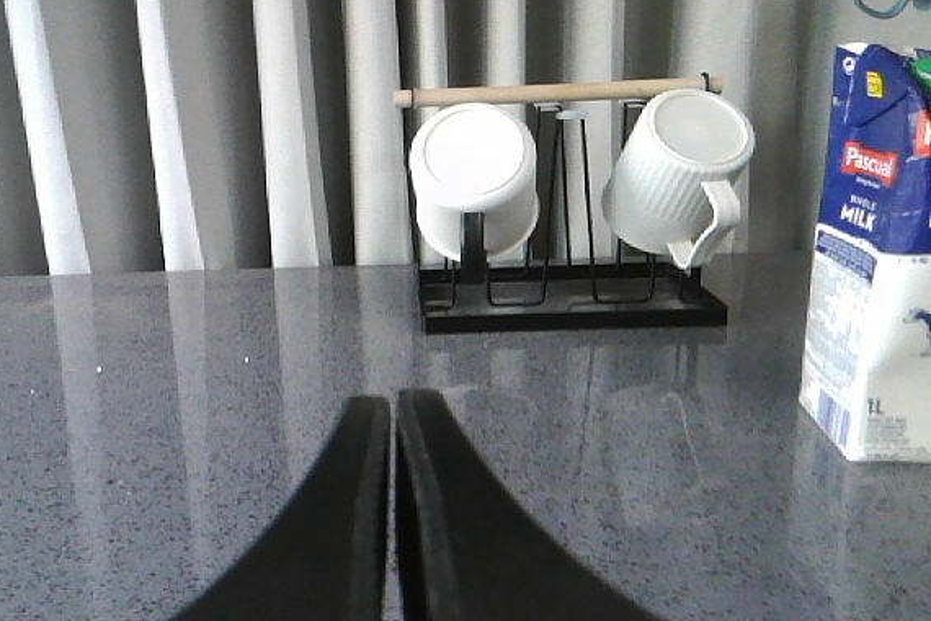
1. width of the cup located at column 667, row 200? Give it in mm. A rough figure will do.
86
2. In this picture, how far from the camera is the cup located at column 667, row 200? Give it in mm. A rough figure will do.
545
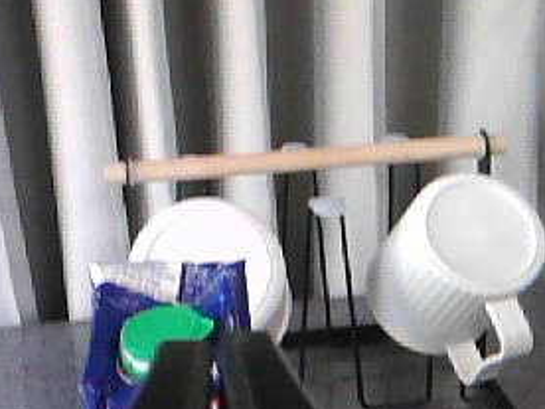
3. In this picture, how far from the camera is the green cap? Give it in mm. A rough figure will do.
353
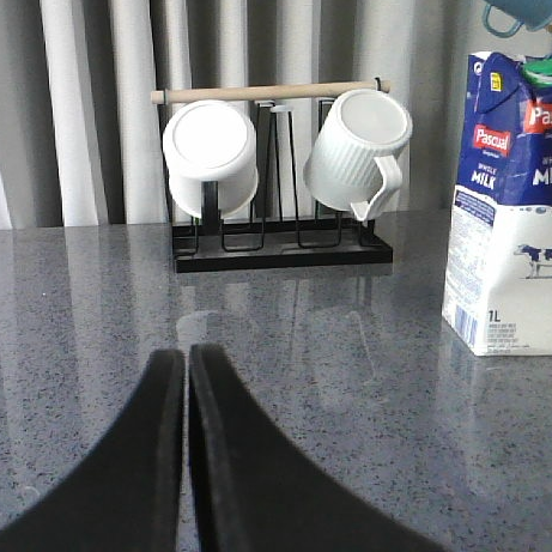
4. In this picture, how far from the camera is the cup located at column 351, row 174? Give it in mm. A rough figure will do.
551
